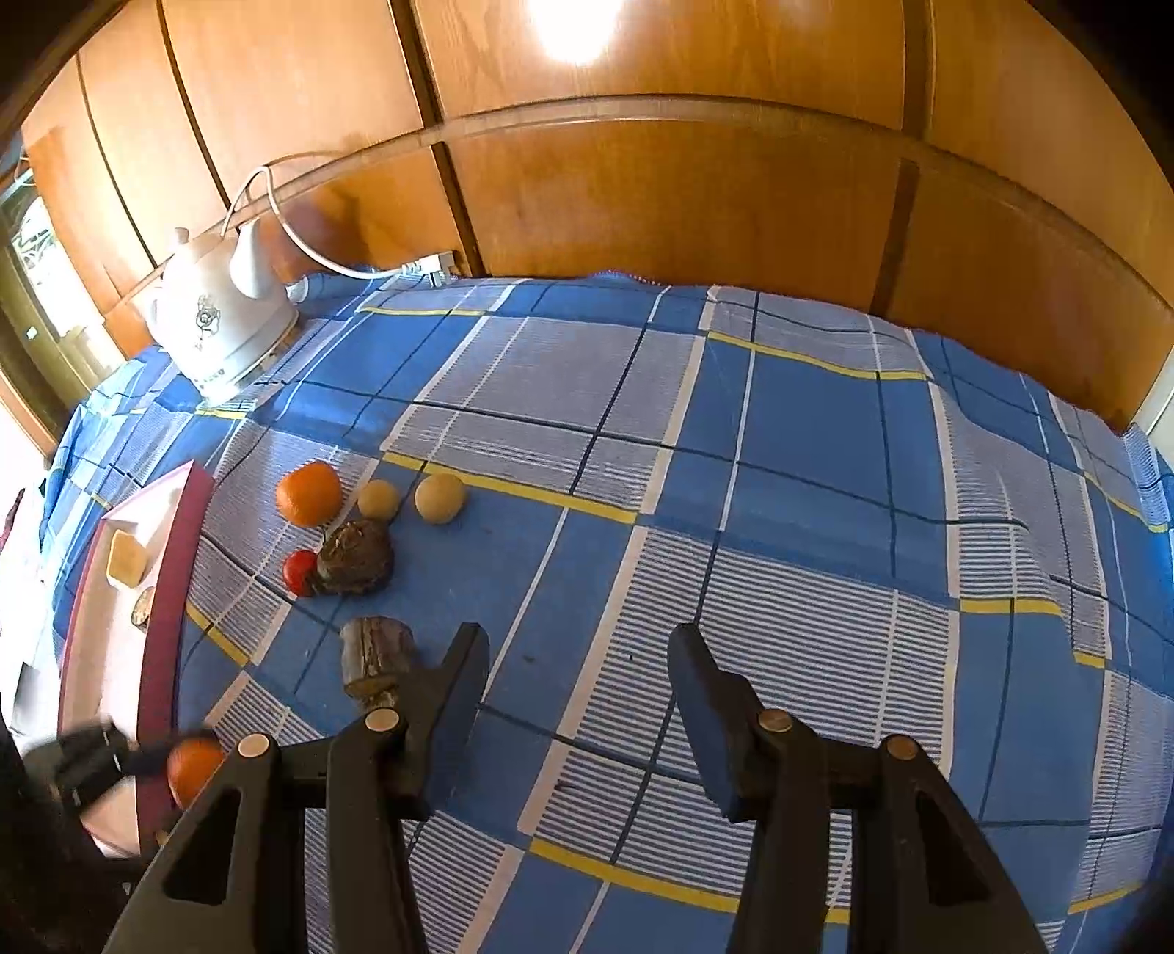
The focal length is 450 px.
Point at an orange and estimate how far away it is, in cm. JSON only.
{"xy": [307, 492], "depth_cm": 22.3}
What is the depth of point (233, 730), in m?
0.170
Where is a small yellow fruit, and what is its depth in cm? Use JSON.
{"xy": [376, 498], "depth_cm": 23.1}
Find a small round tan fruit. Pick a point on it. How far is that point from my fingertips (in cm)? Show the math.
Where the fingertips would meet: pixel (580, 637), depth ≈ 12.9 cm
Small round tan fruit: pixel (442, 492), depth ≈ 22.6 cm
Ahead = object depth − fingertip depth = 22.6 − 12.9 = 9.7 cm
Right of the fingertips ≈ -7.1 cm
Down from the fingertips ≈ -4.7 cm
Straight-line distance = √(ahead² + right² + down²) = √(9.7² + (-7.1)² + (-4.7)²) = 12.9 cm
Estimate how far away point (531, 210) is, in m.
0.337
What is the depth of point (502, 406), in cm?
27.8
